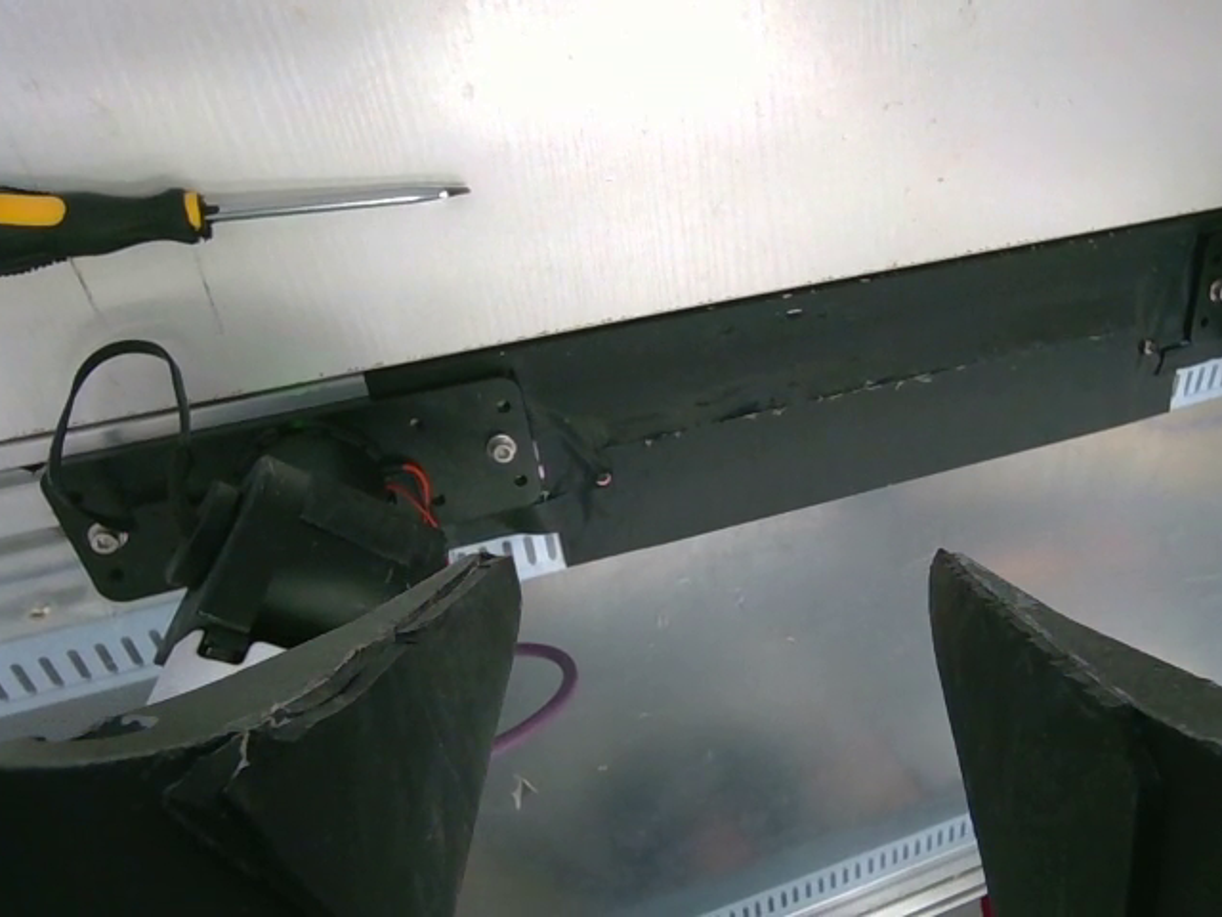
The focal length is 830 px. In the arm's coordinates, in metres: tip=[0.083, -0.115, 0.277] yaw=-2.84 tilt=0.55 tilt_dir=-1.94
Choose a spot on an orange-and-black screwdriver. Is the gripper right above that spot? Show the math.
Orange-and-black screwdriver: pixel (65, 207)
Where the gripper would land: (520, 269)
Offset right in the picture ≈ -0.157 m
Offset up in the picture ≈ 0.038 m
Picture right, in the arm's axes = (cos(yaw), sin(yaw)) = (cos(-2.84), sin(-2.84)) = (-0.955, -0.297)
Picture up, in the arm's axes = (-sin(yaw), cos(yaw)) = (0.297, -0.955)
Move = offset right × picture right + offset up × picture up = -0.157 × (-0.955, -0.297) + 0.038 × (0.297, -0.955) = (0.161, 0.010) m
Goal = tip + move = (0.083, -0.115) + (0.161, 0.010) = (0.244, -0.105) m
Length of the move = √(0.161² + 0.010²) = 0.161 m
Lined up (within 0.02 m)? 0.161 ≥ 0.02, so no
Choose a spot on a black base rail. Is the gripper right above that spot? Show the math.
Black base rail: pixel (827, 381)
Where the gripper would land: (520, 269)
Offset right in the picture ≈ 0.155 m
Offset up in the picture ≈ -0.071 m
Picture right, in the arm's axes = (cos(yaw), sin(yaw)) = (cos(-2.84), sin(-2.84)) = (-0.955, -0.297)
Picture up, in the arm's axes = (-sin(yaw), cos(yaw)) = (0.297, -0.955)
Move = offset right × picture right + offset up × picture up = 0.155 × (-0.955, -0.297) + (-0.071) × (0.297, -0.955) = (-0.169, 0.022) m
Goal = tip + move = (0.083, -0.115) + (-0.169, 0.022) = (-0.086, -0.093) m
Length of the move = √((-0.169)² + 0.022²) = 0.170 m
Lined up (within 0.02 m)? 0.170 ≥ 0.02, so no
